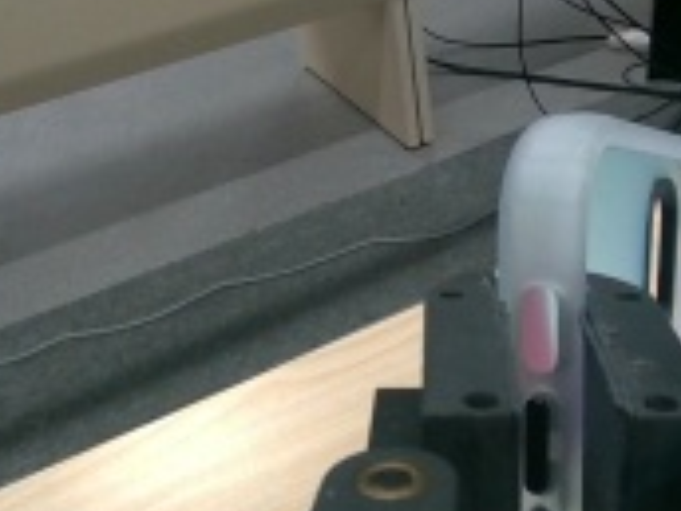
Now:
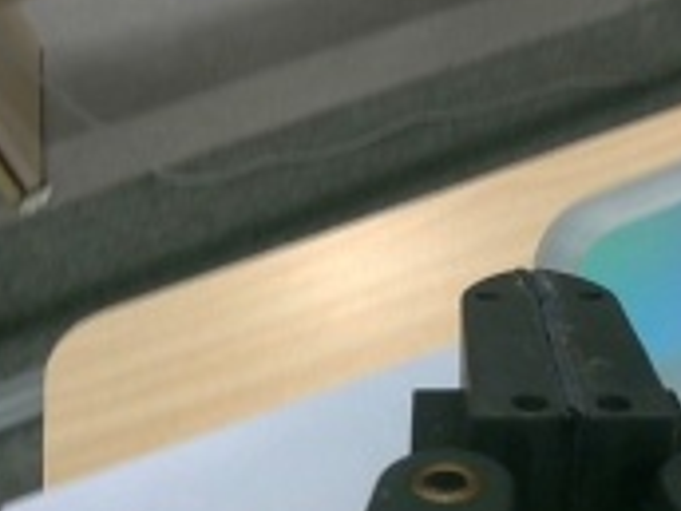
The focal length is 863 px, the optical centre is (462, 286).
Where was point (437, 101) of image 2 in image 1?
[242, 265]
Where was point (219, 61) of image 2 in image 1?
[9, 235]
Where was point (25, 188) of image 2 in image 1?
out of view
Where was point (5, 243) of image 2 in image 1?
out of view
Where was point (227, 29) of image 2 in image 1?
[18, 202]
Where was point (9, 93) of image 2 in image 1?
out of view
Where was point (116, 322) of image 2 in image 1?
out of view
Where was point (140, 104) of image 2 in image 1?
out of view
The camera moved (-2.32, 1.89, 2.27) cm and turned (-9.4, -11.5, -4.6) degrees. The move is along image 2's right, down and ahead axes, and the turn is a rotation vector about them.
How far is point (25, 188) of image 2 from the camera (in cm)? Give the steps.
Match in image 1: out of view, so can't triangulate
Estimated depth ≈ 153.7 cm
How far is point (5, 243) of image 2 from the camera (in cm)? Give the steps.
Match in image 1: out of view, so can't triangulate
Estimated depth ≈ 146.9 cm
